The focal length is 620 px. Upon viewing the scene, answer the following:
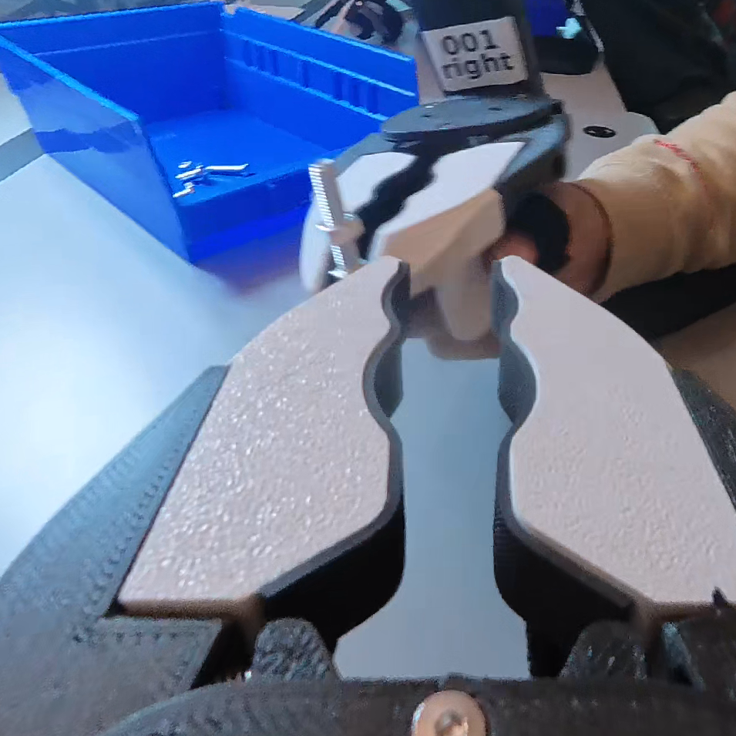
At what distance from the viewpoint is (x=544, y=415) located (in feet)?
0.279

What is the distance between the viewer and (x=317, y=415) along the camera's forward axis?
89 millimetres

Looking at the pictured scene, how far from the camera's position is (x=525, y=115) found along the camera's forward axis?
0.719ft

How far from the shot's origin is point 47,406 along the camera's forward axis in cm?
33.2

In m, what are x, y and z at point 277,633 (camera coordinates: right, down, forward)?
(-0.008, 0.025, 0.064)

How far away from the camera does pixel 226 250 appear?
43.6 cm

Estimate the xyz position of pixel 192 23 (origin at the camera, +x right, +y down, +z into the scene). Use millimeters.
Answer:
(-167, -341, 603)

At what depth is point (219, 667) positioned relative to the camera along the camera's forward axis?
6.6cm

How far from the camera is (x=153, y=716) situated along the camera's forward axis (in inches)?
2.24

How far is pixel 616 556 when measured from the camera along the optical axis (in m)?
0.067

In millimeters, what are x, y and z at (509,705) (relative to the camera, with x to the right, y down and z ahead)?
(12, 28, 54)

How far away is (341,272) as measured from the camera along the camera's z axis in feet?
0.563
